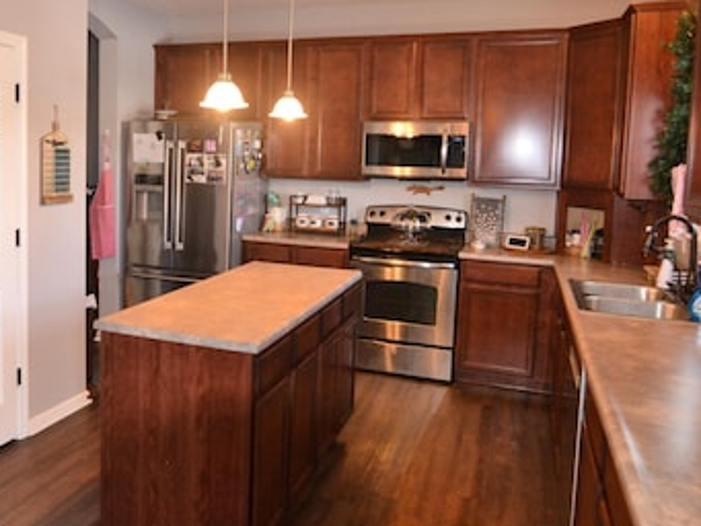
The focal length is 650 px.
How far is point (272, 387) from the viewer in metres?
2.43

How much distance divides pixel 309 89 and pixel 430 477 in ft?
9.59

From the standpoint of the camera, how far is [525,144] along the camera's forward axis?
4687 millimetres

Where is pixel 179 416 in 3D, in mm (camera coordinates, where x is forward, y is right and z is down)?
(2308, -610, 538)

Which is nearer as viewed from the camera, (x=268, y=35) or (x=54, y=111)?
(x=54, y=111)

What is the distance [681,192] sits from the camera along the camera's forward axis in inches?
127

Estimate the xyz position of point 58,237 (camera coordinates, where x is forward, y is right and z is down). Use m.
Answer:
(3.50, -1.64, -0.14)

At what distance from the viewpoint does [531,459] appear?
363 cm

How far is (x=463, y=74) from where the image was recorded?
15.4 ft

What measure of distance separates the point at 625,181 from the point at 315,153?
2.16m

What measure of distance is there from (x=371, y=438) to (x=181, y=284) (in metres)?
1.91

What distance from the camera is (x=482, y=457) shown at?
3623 mm

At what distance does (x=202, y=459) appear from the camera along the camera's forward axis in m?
2.31

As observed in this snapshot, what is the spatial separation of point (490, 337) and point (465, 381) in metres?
0.36

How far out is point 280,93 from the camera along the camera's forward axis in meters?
5.05

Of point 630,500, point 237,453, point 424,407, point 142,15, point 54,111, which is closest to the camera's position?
point 630,500

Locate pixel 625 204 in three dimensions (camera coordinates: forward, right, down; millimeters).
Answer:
(4278, 1670, -379)

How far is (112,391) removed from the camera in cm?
236

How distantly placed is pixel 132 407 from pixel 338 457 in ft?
4.64

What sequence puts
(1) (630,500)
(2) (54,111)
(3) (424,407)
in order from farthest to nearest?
(3) (424,407), (2) (54,111), (1) (630,500)

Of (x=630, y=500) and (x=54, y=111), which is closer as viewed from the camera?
(x=630, y=500)

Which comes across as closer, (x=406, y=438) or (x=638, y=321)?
(x=638, y=321)

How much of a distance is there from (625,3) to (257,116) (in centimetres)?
271
